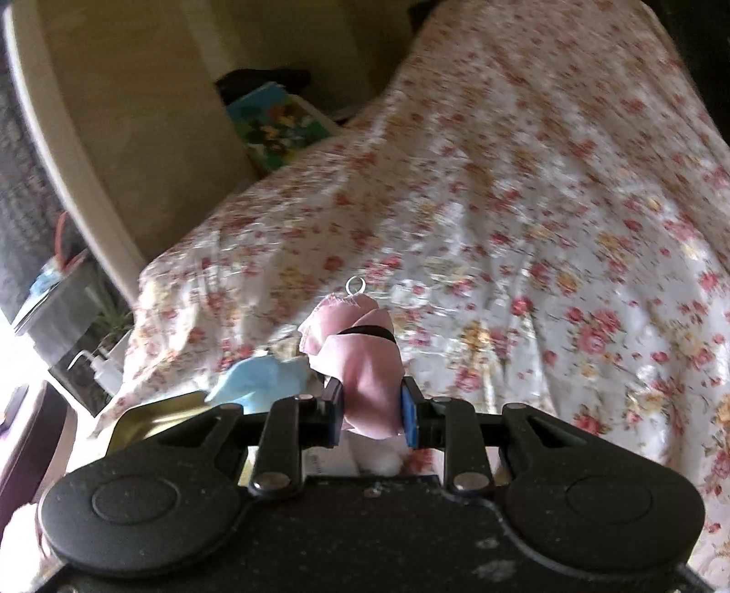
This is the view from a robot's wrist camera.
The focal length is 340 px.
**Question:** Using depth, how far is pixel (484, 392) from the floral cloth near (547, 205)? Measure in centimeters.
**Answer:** 26.4 cm

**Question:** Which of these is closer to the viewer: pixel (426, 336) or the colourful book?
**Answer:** pixel (426, 336)

